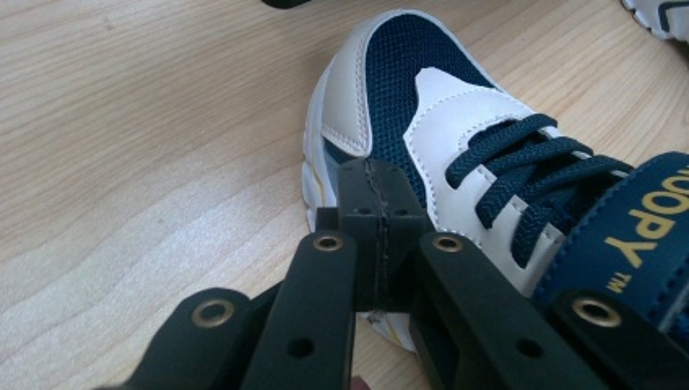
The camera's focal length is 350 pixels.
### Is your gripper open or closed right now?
It looks closed.

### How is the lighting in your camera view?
The scene is lit well enough to see clearly, with soft, fairly even light.

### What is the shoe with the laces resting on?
A light wood-grain surface.

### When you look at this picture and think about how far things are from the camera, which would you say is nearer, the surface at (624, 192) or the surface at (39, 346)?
The surface at (624, 192).

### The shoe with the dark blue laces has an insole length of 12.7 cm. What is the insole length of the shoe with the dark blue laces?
Its insole length is 12.7 cm.

